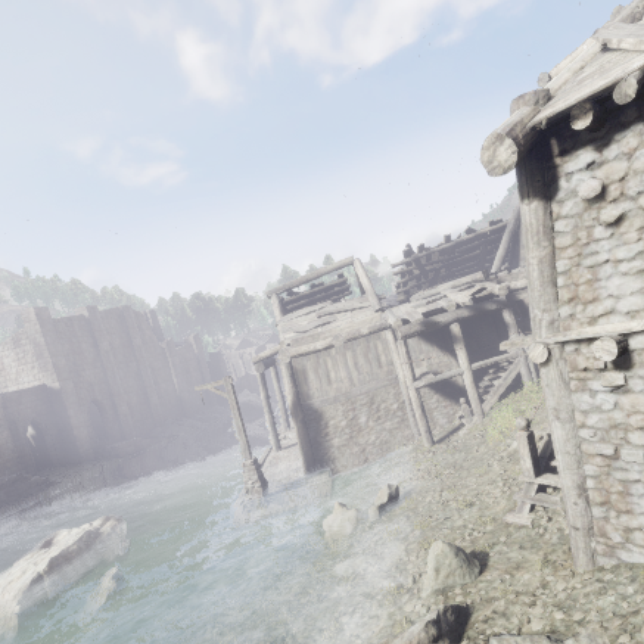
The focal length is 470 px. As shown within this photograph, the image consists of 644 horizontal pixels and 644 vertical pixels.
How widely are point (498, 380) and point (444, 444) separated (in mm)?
3438

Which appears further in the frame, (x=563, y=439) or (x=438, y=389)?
(x=438, y=389)

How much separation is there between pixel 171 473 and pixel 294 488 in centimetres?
1679

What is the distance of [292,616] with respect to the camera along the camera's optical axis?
991 cm

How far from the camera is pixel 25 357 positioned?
40.1 metres

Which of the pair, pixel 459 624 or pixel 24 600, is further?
pixel 24 600

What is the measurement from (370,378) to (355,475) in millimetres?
4338

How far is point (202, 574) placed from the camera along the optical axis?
14.6m

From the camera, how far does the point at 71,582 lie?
1563 centimetres

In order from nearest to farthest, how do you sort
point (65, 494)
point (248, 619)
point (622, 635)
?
point (622, 635), point (248, 619), point (65, 494)

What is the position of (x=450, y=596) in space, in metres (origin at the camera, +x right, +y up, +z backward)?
(2.32, -4.95, -7.86)

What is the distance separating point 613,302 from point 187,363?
53567 millimetres

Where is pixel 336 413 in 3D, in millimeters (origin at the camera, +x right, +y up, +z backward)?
(748, -4218, -21054)

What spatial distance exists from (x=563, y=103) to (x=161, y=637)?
13.8 metres

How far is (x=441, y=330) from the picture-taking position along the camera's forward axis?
2082 centimetres

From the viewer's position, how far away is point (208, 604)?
1233 centimetres

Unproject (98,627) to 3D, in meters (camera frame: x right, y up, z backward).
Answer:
(-6.31, -8.74, -13.35)

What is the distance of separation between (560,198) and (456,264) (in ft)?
71.1

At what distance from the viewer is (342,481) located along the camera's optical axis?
63.5ft

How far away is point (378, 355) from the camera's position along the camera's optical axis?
21067 mm

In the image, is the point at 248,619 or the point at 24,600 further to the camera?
the point at 24,600

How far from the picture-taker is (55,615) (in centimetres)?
1463

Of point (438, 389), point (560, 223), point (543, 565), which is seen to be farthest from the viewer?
point (438, 389)
